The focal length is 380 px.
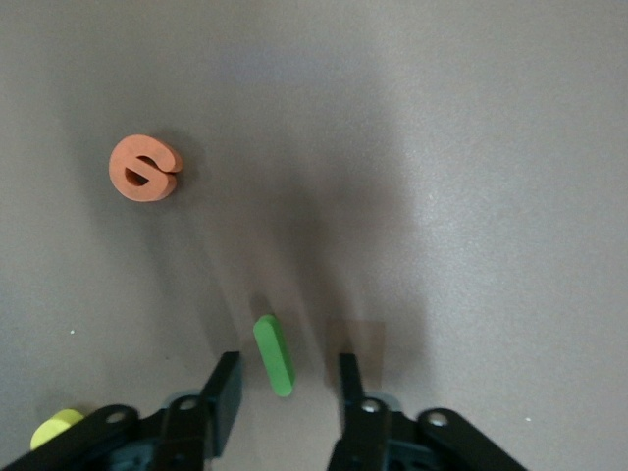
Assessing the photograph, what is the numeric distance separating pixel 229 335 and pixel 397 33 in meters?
0.14

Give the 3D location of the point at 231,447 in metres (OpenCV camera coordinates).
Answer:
(-0.037, 0.092, 0.164)

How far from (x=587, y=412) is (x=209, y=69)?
0.20 metres

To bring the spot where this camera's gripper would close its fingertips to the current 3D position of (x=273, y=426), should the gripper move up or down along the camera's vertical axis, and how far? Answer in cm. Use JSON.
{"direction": "down", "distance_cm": 2.1}

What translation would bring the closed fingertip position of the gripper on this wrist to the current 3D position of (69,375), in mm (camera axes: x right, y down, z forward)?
(-98, 1, 2)

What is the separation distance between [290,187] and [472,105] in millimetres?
75

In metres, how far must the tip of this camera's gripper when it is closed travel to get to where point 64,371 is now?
0.10

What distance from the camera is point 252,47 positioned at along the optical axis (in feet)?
0.47

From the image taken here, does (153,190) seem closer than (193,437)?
No

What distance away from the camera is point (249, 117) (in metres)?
0.15

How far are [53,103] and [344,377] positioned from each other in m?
0.16

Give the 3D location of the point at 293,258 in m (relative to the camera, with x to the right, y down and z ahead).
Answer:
(-0.009, 0.009, 0.153)

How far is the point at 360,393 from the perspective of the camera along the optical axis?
0.12 m

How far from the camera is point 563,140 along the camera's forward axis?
14.0 centimetres

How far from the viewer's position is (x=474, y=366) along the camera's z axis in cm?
15.2

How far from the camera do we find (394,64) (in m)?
0.14

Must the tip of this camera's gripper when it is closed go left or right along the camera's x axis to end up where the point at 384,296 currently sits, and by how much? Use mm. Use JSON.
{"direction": "right", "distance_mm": 38}

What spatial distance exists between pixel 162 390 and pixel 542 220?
0.558ft

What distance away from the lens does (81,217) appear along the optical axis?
15.7cm

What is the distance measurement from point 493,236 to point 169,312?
13.4 cm

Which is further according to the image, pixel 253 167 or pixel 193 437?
pixel 253 167

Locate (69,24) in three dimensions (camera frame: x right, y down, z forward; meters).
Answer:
(-0.097, -0.084, 0.148)

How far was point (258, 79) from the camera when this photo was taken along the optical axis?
0.14 metres

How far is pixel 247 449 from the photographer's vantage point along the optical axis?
163mm

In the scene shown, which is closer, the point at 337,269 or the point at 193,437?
the point at 193,437
